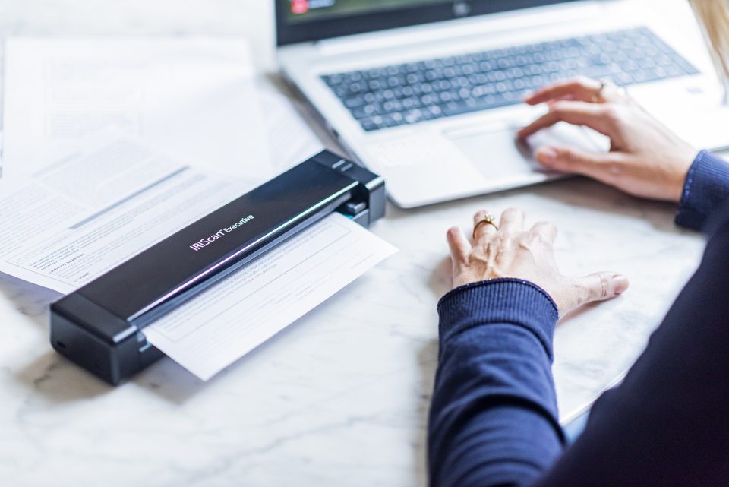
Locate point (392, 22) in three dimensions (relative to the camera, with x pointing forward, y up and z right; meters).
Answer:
(1.10, 0.31, 0.04)

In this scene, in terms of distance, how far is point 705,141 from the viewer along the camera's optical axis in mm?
991

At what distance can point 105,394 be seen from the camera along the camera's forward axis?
64cm

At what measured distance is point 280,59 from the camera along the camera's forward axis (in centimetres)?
107

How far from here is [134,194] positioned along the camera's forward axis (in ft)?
2.72

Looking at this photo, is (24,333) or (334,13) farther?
(334,13)

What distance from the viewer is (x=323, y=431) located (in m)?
0.63

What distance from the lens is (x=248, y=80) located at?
3.52 feet

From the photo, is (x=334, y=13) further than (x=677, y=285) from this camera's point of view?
Yes

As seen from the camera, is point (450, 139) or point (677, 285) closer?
point (677, 285)

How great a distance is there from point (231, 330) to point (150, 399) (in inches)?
3.3

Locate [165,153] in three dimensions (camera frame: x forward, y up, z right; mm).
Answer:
(898, 102, -225)

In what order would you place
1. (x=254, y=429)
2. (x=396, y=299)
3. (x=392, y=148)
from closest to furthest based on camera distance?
(x=254, y=429)
(x=396, y=299)
(x=392, y=148)

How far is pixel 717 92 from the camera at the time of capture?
1.06m

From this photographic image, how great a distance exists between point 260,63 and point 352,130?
26 centimetres

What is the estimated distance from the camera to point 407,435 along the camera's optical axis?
63 cm

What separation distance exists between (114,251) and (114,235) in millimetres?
29

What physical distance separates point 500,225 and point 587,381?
21cm

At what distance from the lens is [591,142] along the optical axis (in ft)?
3.23

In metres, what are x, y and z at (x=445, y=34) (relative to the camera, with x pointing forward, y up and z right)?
(1.14, 0.30, 0.12)

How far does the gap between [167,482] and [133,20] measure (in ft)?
2.68

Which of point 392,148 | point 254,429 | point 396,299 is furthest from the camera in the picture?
point 392,148

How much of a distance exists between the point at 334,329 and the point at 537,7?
693mm
